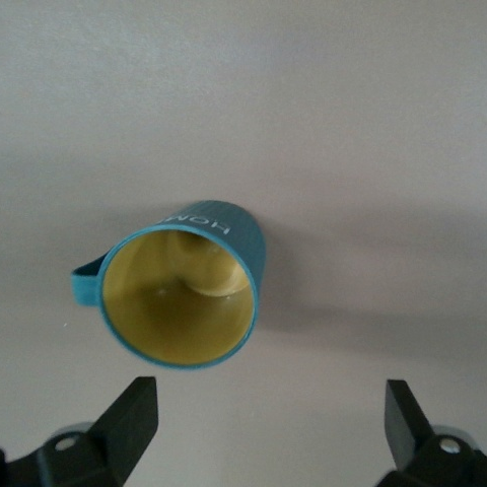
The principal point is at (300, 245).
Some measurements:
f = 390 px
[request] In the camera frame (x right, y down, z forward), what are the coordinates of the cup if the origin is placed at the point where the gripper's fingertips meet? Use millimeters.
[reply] -82, -28, 124
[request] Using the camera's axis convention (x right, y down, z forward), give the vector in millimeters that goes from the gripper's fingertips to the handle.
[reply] -113, -42, 61
